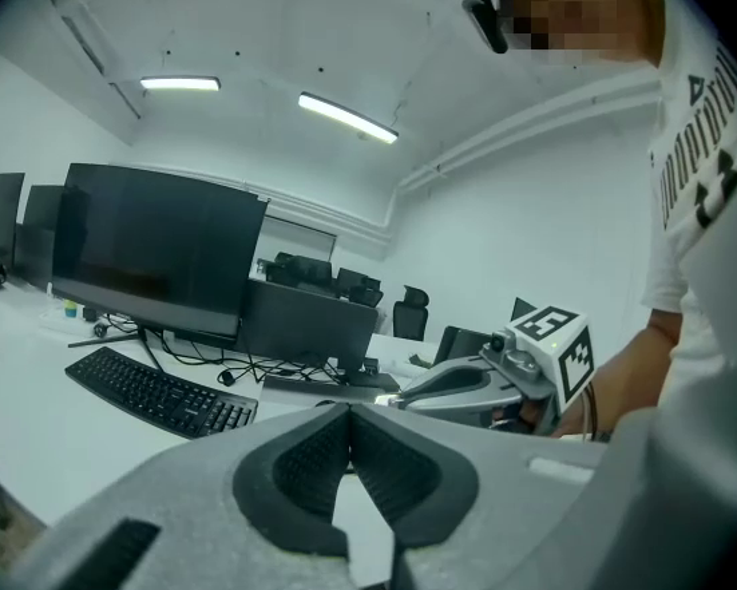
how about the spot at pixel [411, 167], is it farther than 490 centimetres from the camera Nope
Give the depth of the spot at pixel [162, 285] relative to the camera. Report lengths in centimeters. Around 33.3 centimetres
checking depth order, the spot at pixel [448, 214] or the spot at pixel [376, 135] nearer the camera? The spot at pixel [376, 135]
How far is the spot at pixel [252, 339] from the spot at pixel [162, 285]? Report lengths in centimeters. Around 29.7 centimetres
